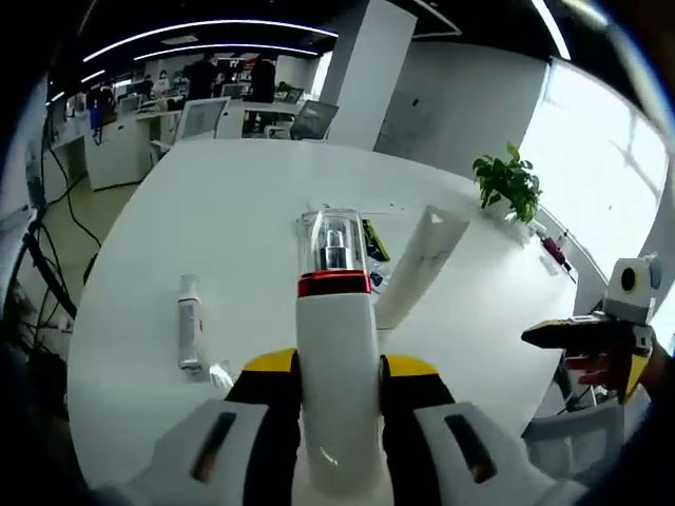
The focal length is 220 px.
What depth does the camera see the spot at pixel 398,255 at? 42.4 cm.
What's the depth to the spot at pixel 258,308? 26.3 cm.
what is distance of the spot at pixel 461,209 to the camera 78.8 cm.
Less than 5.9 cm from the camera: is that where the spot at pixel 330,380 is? No.
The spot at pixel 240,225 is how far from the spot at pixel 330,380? 35.5 cm.
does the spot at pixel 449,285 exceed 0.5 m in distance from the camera No.
